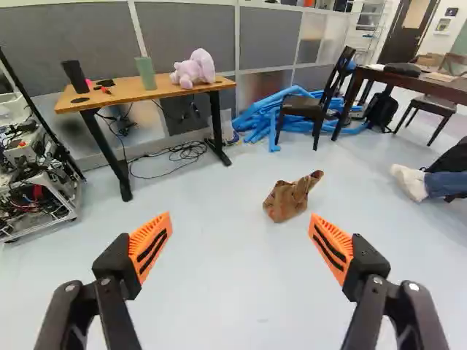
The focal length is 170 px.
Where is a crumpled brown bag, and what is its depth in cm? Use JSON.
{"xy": [290, 197], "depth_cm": 110.8}
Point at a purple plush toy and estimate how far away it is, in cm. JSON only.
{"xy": [194, 69], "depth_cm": 111.4}
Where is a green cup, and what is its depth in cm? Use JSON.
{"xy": [144, 72], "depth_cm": 102.8}
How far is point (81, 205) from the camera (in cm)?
129.1
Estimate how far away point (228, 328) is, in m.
0.775
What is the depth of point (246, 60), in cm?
182.1
